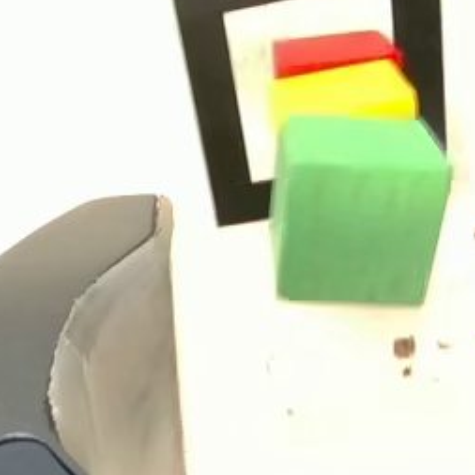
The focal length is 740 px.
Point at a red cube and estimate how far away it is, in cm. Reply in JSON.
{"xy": [333, 55], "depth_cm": 25.3}
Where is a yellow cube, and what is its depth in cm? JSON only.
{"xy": [342, 94], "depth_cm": 22.1}
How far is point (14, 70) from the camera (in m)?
0.294
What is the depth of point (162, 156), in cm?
30.7
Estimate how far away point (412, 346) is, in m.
0.342
